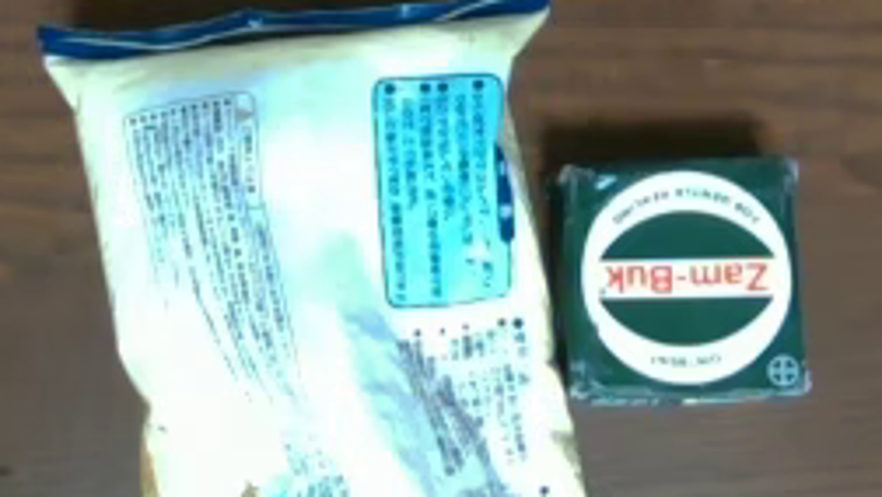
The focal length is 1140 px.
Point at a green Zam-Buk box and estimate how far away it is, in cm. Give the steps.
Pixel: (680, 271)
Endpoints: (560, 289), (801, 276)
Size in pixels = √((801 − 560)² + (289 − 276)²) = 241 px
Real size ≈ 6.3 cm
Distance from the camera = focal length × real size ÷ size in pixels = 1140 × 6.3 ÷ 241 = 29.8 cm
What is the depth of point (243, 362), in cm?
28.0
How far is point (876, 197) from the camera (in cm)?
32.4
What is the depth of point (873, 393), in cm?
31.8
